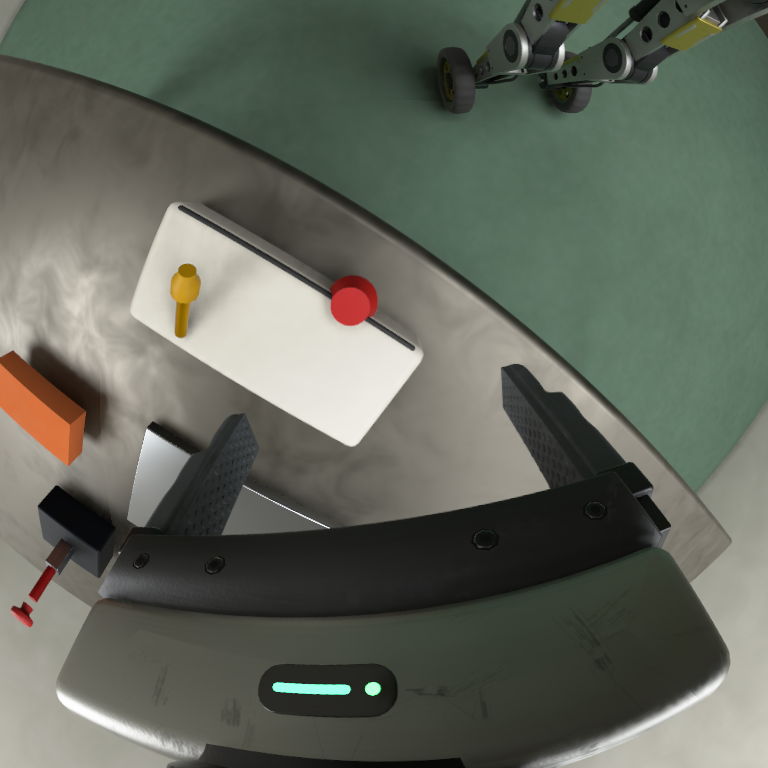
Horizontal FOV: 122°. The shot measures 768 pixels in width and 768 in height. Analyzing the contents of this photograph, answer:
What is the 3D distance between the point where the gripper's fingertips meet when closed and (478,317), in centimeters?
17.1

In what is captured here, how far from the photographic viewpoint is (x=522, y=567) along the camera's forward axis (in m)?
0.048

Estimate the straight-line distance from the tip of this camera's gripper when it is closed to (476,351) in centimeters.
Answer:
17.3

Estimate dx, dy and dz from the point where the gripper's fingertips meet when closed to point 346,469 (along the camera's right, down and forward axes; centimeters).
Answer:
(-3.2, 7.3, 19.7)

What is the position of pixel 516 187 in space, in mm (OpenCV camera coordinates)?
(416, -617, 969)

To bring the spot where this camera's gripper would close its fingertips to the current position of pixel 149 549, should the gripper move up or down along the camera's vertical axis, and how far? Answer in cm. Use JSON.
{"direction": "down", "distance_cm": 2.6}

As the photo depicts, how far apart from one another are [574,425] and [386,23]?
1301 millimetres

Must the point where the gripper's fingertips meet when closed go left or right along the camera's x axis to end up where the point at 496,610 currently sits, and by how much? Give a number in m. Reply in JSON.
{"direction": "right", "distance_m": 0.020}

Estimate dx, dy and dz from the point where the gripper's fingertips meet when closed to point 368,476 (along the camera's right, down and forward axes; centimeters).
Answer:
(-1.1, 8.1, 20.1)

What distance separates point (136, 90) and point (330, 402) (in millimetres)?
1422

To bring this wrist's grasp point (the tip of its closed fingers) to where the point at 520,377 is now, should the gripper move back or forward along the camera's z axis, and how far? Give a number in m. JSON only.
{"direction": "back", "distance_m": 0.021}

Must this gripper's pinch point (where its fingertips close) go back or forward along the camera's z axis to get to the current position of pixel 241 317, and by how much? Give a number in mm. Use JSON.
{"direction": "forward", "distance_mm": 86}

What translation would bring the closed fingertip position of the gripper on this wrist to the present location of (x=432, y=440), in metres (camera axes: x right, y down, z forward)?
(0.050, 0.042, 0.184)

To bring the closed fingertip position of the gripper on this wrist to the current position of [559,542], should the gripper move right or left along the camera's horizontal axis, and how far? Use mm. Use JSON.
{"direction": "right", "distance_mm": 33}

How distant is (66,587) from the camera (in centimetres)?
51.9

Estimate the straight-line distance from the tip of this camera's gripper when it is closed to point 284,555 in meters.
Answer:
0.096

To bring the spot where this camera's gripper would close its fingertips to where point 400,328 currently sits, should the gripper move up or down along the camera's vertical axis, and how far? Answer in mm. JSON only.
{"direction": "up", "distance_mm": 53}

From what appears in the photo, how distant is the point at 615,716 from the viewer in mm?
23

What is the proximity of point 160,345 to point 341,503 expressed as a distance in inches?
9.54

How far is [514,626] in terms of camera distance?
39mm
